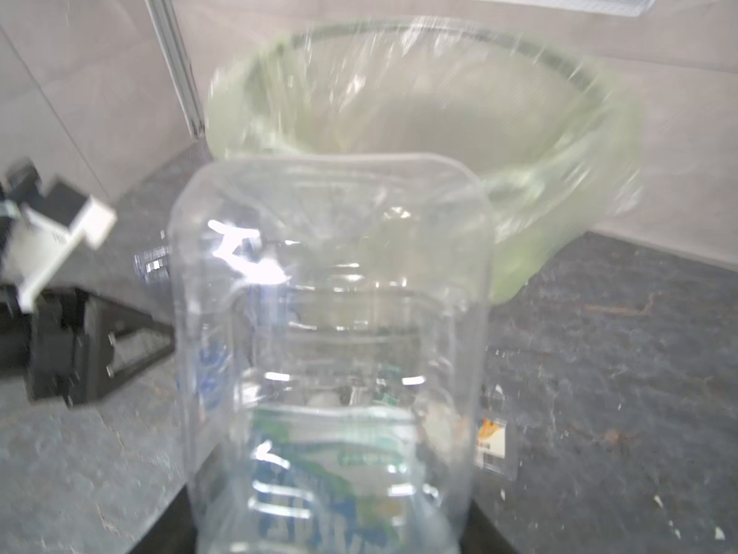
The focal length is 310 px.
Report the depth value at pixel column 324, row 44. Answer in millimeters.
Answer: About 298mm.
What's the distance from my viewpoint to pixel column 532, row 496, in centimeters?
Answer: Somewhere near 34.1cm.
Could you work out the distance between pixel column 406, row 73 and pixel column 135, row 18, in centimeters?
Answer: It comes to 60.6cm.
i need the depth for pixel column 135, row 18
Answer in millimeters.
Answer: About 555mm.
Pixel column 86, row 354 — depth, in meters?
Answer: I'd estimate 0.187m.
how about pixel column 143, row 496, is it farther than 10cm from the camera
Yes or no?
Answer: yes
